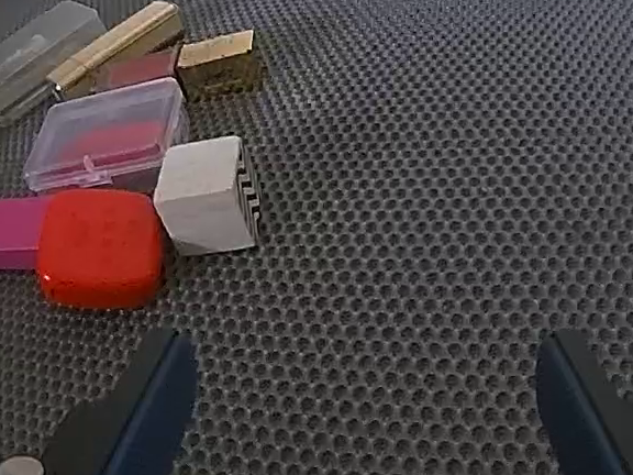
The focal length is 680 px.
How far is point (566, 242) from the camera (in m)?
0.228
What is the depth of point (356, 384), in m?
0.203
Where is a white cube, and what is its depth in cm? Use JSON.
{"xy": [209, 192], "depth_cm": 23.3}
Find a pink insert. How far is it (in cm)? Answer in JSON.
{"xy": [106, 134], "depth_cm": 28.8}
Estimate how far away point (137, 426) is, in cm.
8.4
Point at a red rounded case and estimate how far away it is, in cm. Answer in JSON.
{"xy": [100, 247], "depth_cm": 23.3}
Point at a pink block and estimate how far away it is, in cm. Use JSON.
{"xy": [7, 233], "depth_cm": 25.8}
